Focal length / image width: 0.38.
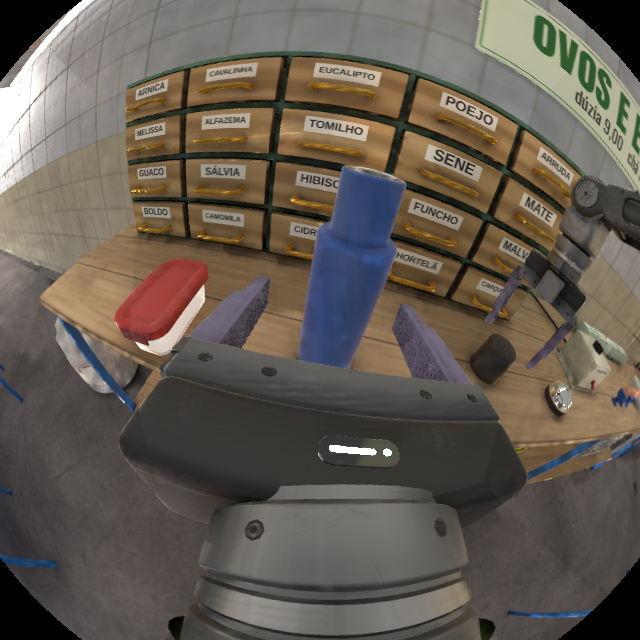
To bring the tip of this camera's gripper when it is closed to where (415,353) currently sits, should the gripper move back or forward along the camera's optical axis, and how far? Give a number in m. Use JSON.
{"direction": "back", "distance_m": 0.046}

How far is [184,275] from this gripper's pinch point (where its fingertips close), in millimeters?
275

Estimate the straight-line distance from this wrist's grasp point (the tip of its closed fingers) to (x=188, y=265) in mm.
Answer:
295

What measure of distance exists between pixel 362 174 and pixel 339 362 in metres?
0.20

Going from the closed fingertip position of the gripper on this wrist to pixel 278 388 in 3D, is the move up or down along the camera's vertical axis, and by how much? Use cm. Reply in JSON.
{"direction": "down", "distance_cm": 3.1}

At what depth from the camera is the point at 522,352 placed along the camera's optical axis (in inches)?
17.16

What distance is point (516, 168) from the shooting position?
10.80 inches

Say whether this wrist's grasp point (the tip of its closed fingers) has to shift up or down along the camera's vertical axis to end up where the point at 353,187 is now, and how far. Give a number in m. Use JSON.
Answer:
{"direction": "up", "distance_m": 0.087}

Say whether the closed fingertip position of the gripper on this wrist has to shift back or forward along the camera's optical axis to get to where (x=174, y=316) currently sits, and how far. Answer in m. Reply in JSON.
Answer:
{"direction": "forward", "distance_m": 0.090}

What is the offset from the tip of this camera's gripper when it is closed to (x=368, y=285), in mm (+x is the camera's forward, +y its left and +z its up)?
(19, -31, 18)

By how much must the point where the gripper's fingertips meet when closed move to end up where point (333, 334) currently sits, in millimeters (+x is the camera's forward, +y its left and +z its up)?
(61, -3, -27)

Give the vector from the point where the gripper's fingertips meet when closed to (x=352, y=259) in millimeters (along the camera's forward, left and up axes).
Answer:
(1, -15, 36)

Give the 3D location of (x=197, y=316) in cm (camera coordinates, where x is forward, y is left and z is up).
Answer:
(36.2, 20.3, 0.6)

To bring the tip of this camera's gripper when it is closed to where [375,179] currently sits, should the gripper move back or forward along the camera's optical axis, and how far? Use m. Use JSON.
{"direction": "back", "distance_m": 0.036}

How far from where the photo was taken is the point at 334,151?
0.35 metres

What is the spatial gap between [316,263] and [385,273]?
0.205 feet

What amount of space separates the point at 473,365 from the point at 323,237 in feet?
1.19

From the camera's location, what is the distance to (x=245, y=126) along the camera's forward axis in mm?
330

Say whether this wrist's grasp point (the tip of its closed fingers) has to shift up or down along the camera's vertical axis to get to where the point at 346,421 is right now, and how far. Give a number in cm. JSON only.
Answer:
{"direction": "down", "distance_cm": 3.7}

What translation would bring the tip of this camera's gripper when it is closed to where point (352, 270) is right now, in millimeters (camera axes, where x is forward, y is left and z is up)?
(8, -16, 28)
